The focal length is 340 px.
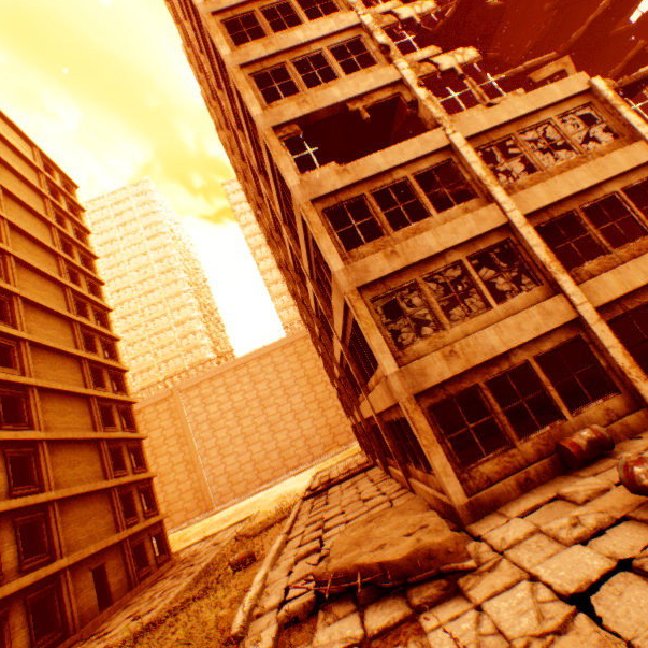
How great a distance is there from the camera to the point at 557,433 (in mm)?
7823

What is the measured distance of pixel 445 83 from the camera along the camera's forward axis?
2052 cm

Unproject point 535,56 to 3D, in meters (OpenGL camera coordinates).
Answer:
(13.34, 16.87, -21.64)

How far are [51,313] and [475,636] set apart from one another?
28.3 meters

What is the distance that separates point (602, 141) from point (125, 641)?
23.9m

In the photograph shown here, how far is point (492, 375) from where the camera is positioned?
8.26 metres

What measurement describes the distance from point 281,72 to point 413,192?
7.36 m

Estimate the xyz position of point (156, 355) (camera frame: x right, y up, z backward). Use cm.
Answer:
(-3165, -586, -6475)

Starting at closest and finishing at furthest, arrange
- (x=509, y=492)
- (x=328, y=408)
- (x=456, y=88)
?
(x=509, y=492)
(x=456, y=88)
(x=328, y=408)

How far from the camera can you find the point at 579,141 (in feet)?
45.5

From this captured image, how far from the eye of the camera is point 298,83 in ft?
37.3

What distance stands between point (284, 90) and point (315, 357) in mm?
43392

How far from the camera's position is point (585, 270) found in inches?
355

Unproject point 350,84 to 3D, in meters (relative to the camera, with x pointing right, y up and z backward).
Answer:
(0.87, 7.78, -11.11)

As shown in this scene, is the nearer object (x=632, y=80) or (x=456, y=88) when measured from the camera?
(x=632, y=80)

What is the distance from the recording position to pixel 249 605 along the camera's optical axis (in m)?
7.84

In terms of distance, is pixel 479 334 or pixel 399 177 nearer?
pixel 479 334

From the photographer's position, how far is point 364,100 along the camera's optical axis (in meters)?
11.1

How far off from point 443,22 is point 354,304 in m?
17.5

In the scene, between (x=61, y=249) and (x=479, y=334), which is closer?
(x=479, y=334)

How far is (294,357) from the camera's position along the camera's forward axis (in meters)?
54.3

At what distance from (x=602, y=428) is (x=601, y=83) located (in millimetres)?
10650

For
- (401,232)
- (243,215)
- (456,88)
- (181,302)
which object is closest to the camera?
(401,232)
